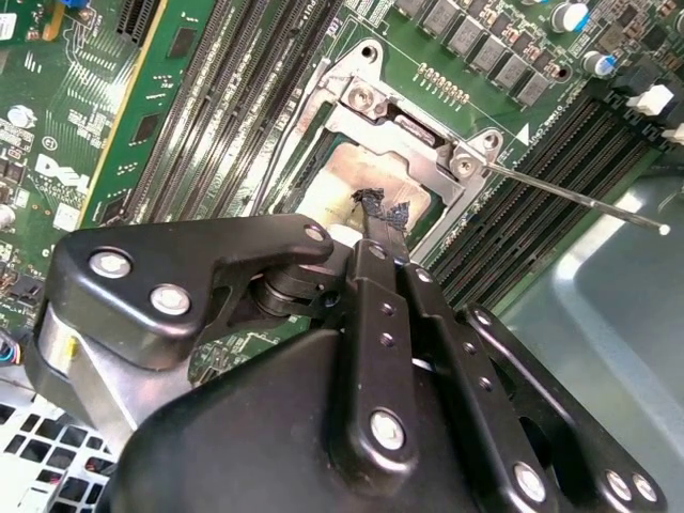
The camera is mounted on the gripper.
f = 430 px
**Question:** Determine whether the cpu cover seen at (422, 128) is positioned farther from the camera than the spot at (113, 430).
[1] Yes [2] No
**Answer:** [1] Yes

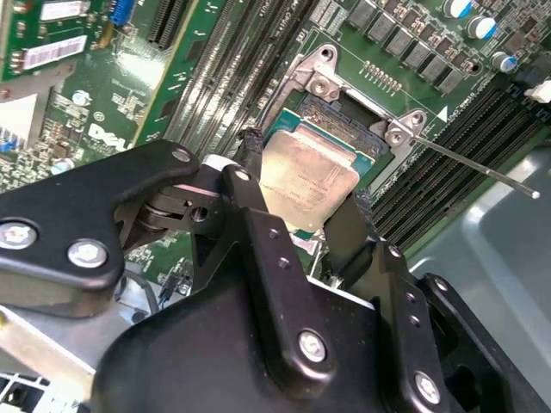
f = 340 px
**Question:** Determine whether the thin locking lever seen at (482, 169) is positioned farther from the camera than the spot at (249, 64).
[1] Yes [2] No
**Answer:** [2] No

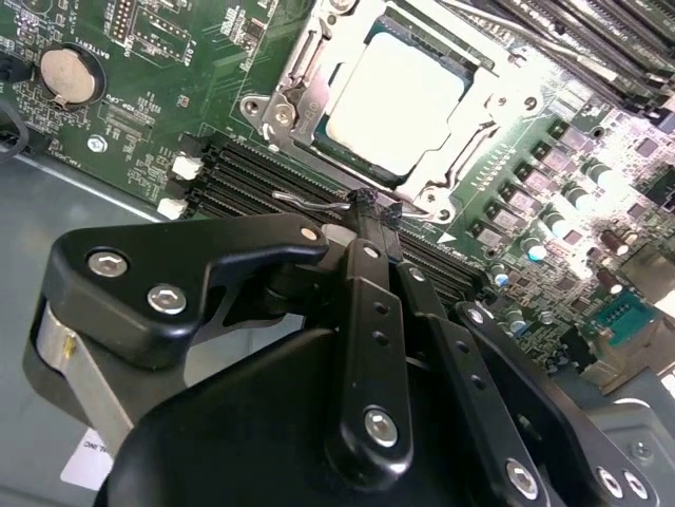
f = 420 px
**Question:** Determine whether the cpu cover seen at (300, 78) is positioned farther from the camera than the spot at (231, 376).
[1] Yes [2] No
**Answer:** [1] Yes

